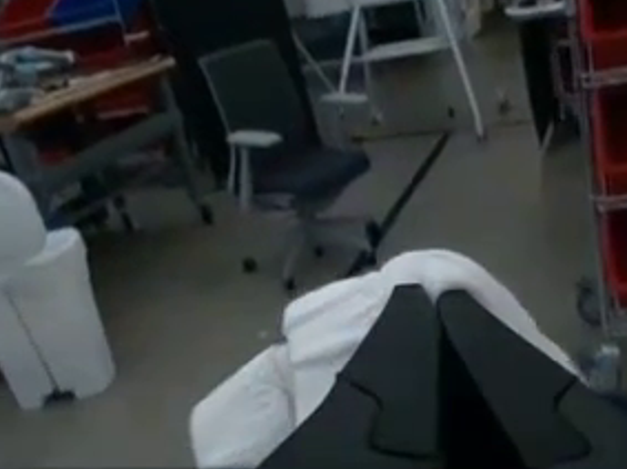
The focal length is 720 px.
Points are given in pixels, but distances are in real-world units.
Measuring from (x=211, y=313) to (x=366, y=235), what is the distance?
743mm

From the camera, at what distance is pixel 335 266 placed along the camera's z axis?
305.4cm

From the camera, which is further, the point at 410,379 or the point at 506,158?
the point at 506,158

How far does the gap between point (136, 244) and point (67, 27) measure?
114.0 centimetres

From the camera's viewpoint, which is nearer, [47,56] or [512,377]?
[512,377]

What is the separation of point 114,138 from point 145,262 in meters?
0.635

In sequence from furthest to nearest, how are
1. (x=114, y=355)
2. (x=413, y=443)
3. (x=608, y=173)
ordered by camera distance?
(x=114, y=355) > (x=608, y=173) > (x=413, y=443)

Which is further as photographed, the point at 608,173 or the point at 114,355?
the point at 114,355

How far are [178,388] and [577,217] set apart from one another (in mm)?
1724

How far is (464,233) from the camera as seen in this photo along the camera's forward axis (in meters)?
3.053

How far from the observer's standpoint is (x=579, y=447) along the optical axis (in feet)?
0.198

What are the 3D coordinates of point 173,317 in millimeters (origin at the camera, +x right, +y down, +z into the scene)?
(-547, 328, 2939)

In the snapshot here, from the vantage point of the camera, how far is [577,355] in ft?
6.834

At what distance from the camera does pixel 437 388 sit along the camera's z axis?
7.4 centimetres

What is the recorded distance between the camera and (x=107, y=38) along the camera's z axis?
365.9 cm

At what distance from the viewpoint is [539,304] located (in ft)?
7.895

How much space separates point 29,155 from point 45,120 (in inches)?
8.59

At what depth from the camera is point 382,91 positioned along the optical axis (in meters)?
4.581

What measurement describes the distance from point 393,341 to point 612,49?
65.58 inches

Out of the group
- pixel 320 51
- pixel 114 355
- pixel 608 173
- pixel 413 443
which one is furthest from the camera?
pixel 320 51

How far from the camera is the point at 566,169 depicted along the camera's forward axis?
3.446 m

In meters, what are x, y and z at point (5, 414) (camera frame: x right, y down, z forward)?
(-1.041, 0.613, 2.575)

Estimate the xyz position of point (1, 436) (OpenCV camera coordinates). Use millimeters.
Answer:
(-1002, 653, 2445)
